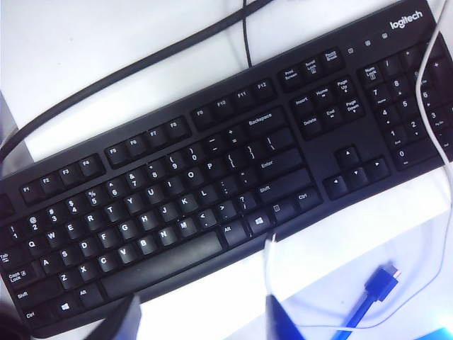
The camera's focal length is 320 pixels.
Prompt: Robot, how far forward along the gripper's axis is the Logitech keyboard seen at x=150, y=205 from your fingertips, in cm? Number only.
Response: 16.9

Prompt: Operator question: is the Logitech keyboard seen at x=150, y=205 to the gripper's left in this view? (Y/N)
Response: Y

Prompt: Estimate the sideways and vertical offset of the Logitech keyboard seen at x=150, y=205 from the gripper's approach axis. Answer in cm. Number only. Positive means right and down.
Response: -6.5, 8.6

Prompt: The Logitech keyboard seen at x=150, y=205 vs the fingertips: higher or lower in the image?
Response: higher

